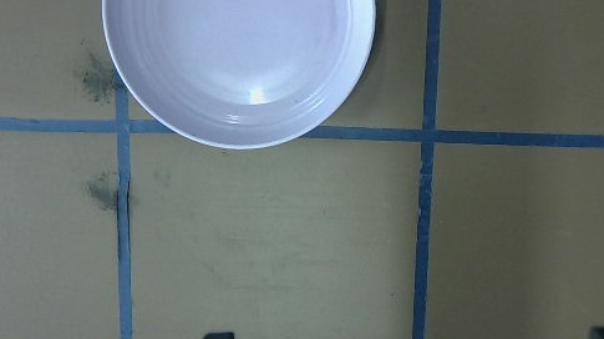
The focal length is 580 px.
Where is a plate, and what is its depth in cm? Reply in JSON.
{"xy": [239, 10], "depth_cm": 43.5}
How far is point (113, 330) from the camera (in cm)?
47.4
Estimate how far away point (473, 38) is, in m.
0.434
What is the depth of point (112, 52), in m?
0.417
